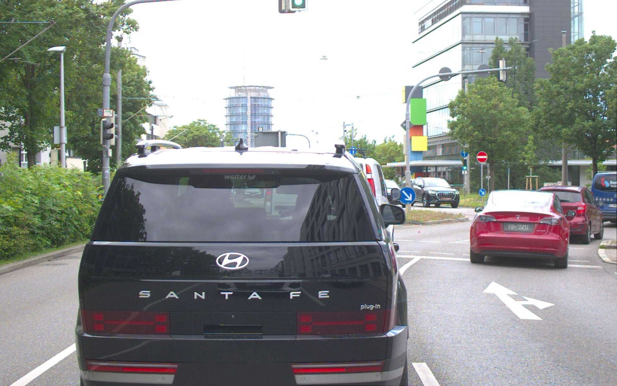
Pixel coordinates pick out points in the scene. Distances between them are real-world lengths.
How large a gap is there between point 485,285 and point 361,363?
37.1ft

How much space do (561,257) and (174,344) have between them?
15.4 m

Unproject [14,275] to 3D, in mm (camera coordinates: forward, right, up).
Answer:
(18175, -4823, -1412)

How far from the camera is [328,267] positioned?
215 inches

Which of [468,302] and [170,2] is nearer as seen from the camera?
[468,302]

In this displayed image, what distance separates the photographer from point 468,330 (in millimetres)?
11176

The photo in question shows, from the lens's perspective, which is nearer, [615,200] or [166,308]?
[166,308]

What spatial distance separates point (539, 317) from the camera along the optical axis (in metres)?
12.4

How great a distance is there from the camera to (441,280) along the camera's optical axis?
55.6ft

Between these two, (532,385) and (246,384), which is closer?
(246,384)

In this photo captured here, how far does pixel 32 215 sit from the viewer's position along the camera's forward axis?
1979 cm

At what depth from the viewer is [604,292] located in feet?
53.4

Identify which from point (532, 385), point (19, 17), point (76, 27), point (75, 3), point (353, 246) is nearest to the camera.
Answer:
point (353, 246)

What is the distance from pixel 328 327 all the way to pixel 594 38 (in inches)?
2531

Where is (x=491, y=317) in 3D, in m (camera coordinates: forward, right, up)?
(12.40, 2.08, -1.44)

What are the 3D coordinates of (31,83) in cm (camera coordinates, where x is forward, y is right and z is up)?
(4909, -1225, 469)

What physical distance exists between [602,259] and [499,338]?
43.7 feet

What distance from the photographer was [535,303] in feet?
45.9

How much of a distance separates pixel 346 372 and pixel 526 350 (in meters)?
4.89

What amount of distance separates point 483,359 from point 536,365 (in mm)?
463

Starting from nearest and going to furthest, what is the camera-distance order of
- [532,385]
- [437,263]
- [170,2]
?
[532,385] → [437,263] → [170,2]

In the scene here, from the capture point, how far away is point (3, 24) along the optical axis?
4096 centimetres

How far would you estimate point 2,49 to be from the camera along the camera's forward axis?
41.9 m
